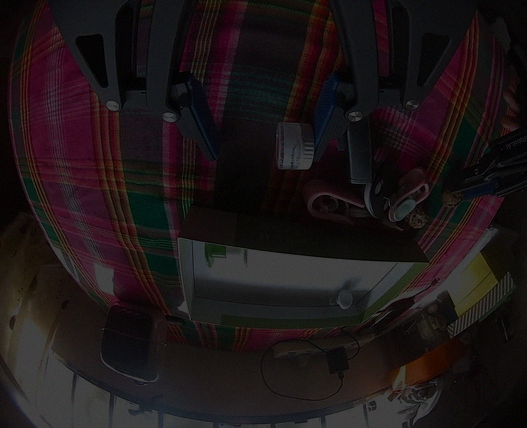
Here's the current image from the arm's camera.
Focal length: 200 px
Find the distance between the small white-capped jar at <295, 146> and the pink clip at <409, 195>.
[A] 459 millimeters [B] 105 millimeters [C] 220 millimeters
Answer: B
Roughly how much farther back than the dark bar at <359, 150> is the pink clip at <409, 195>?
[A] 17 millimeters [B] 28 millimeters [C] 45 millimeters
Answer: B
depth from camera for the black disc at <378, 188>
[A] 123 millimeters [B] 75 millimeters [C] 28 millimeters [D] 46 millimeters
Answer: A
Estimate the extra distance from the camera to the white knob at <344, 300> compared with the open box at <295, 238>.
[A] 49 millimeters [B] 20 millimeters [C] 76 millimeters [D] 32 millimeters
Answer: C
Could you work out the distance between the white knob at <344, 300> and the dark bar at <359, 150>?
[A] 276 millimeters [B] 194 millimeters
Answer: B
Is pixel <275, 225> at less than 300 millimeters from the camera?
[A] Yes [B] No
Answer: A
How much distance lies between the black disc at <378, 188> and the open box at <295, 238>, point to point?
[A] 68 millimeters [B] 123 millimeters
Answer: A
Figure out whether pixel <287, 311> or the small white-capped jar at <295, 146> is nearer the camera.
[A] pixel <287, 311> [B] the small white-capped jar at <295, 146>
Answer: B
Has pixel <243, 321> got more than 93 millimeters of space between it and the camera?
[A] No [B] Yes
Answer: B
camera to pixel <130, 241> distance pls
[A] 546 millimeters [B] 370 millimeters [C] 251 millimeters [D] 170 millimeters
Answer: D
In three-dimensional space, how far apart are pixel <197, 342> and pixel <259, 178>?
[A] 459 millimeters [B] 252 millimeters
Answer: A
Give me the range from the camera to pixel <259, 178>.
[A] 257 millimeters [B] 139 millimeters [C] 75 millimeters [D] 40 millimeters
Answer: B
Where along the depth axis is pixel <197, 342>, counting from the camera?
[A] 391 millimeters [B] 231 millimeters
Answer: A
